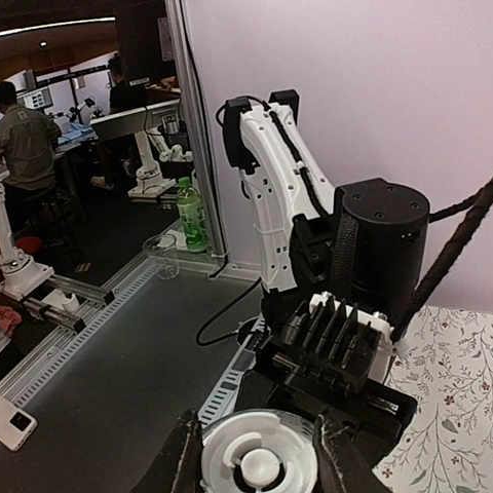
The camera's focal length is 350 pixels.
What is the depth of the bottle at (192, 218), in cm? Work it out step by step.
Real size ~ 20.8 cm
Edges: (184, 177), (200, 252)
Size in the image = sqrt((200 - 184)**2 + (252 - 177)**2) = 77 px
Distance from the camera = focal length * real size / size in the image = 350 * 20.8 / 77 = 94.5 cm
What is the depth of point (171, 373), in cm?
60.5
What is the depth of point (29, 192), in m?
2.437
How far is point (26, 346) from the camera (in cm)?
180.4
